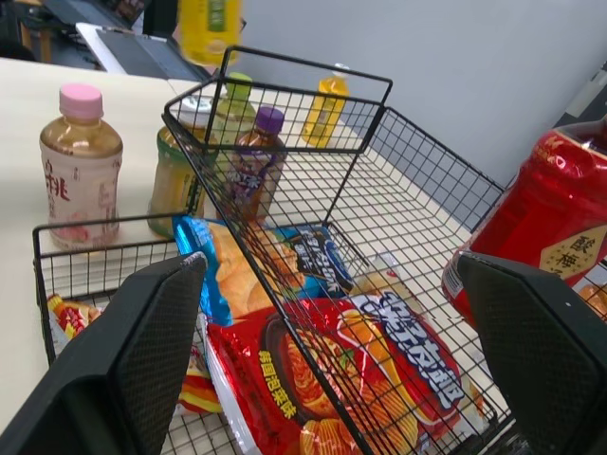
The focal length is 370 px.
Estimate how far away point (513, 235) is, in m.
0.195
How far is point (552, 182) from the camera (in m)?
0.180
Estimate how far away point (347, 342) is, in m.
0.254
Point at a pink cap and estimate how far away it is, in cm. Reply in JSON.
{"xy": [81, 101], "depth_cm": 27.5}
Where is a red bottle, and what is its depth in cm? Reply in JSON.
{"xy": [546, 223], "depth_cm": 18.3}
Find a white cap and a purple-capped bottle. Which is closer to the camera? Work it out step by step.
White cap: pixel (194, 111), depth ~ 32.3 cm
Purple-capped bottle: pixel (253, 175), depth ~ 37.4 cm
Depths: 32.3 < 37.4
Closer: white cap
